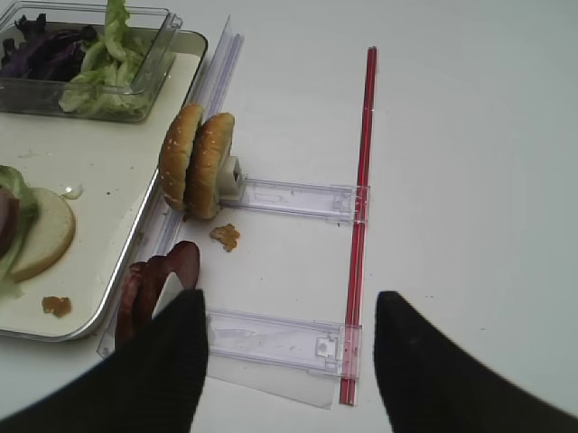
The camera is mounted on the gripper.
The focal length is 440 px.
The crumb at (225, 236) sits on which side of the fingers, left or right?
For the crumb at (225, 236), it's left.
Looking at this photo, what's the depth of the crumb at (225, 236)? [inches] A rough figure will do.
Roughly 15 in.
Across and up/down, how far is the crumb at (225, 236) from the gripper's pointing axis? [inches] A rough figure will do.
The gripper should go 2 in to the left and 4 in down.
